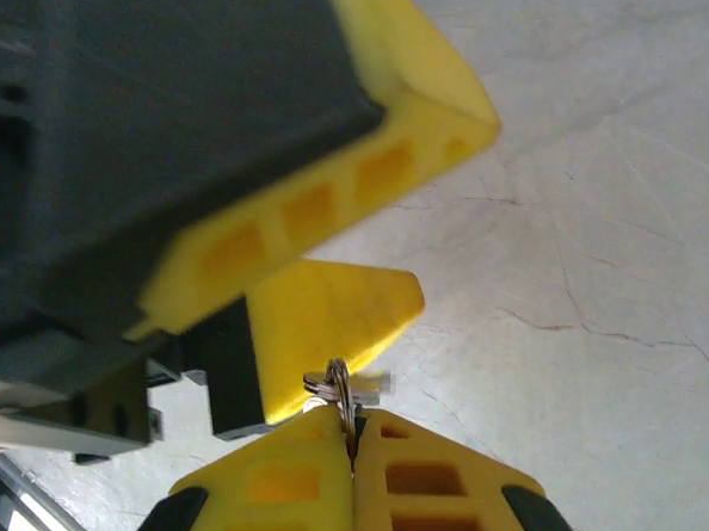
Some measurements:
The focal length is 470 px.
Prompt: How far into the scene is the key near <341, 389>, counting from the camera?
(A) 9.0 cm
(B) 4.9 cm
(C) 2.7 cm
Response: A

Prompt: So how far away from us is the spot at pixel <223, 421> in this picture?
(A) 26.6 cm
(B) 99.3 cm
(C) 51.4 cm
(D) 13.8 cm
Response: D

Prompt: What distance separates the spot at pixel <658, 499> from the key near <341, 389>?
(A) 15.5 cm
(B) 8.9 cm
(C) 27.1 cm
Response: A

